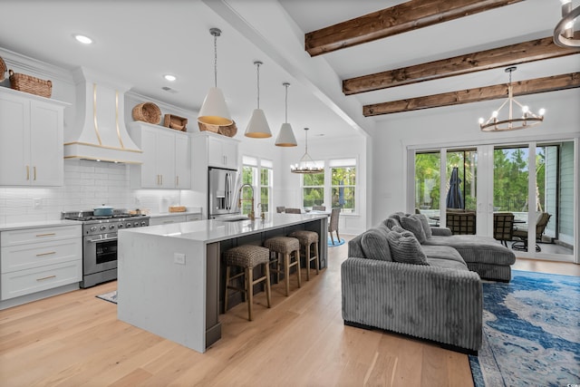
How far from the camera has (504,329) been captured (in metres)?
2.53

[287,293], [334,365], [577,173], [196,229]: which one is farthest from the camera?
[577,173]

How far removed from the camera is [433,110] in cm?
593

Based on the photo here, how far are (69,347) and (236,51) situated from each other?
10.5 feet

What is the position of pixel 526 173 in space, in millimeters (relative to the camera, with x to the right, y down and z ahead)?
(4600, -388, 5477)

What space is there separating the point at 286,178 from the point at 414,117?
4325 mm

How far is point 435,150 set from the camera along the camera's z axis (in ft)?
20.6

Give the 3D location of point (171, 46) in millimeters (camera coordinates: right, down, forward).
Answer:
(-1310, -1626, 3113)

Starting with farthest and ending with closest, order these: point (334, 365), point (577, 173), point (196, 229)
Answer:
1. point (577, 173)
2. point (196, 229)
3. point (334, 365)

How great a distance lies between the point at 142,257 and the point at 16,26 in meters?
2.63

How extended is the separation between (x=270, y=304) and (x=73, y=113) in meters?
3.73

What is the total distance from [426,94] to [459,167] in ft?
6.11

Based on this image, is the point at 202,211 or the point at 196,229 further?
the point at 202,211

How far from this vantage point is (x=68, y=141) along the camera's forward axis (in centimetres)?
375

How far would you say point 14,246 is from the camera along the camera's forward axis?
3004mm

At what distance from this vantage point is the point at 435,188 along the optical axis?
20.4 ft

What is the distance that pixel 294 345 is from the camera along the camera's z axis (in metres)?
2.27

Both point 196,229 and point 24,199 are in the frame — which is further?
point 24,199

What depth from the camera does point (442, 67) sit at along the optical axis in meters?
3.84

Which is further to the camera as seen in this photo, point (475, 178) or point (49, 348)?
point (475, 178)

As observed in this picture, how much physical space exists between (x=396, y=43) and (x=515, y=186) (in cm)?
416

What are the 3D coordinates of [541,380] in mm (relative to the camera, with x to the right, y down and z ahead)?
(1668, 1238, 1864)

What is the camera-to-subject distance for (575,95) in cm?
503
